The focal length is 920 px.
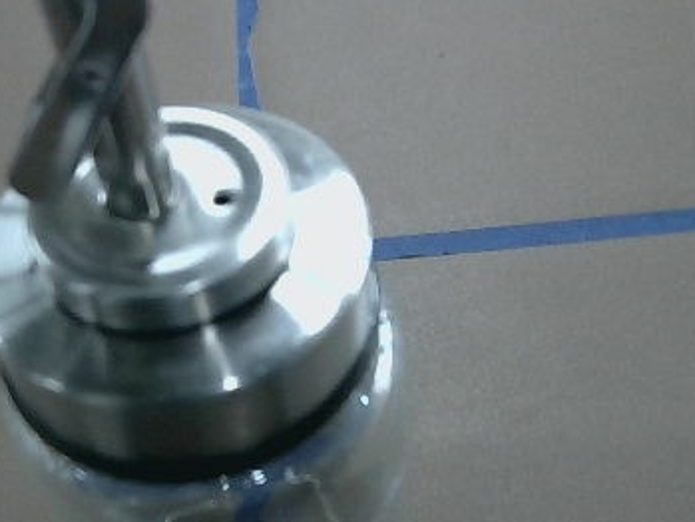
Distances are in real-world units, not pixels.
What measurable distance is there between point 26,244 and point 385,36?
1.023 ft

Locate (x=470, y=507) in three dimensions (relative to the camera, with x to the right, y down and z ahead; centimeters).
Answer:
(3.5, 7.0, 26.5)

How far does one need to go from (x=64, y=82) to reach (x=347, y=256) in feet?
0.133

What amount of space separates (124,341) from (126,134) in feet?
0.076

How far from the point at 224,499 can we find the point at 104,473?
0.59 inches

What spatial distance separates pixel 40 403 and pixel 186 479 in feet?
0.064

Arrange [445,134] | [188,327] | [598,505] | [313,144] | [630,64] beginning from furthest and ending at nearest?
[630,64] > [445,134] > [598,505] > [313,144] > [188,327]

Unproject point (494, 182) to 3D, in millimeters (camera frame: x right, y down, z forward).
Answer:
(53, -29, 344)

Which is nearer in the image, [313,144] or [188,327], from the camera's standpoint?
[188,327]

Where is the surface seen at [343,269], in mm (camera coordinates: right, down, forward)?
(-1, 1, 112)

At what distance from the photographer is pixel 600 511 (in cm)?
26.4

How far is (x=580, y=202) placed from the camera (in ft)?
1.109

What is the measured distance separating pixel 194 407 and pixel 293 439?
0.052 ft

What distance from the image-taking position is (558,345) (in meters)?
0.299

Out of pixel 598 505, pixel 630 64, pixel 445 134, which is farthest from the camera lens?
pixel 630 64

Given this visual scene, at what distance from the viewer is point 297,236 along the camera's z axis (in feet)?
0.368

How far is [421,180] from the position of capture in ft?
1.135

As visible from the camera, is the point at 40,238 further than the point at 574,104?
No

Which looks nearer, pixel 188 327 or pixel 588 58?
pixel 188 327

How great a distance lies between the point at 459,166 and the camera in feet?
1.148

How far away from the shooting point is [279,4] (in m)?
0.417

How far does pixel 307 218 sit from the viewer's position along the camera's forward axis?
115mm

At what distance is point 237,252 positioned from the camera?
0.104 metres
